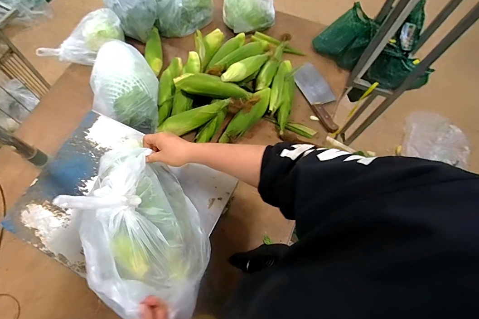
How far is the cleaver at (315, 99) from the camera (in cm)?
91.0
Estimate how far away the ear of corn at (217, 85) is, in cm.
82.6
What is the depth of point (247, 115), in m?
0.819
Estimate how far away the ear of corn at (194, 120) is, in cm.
81.9
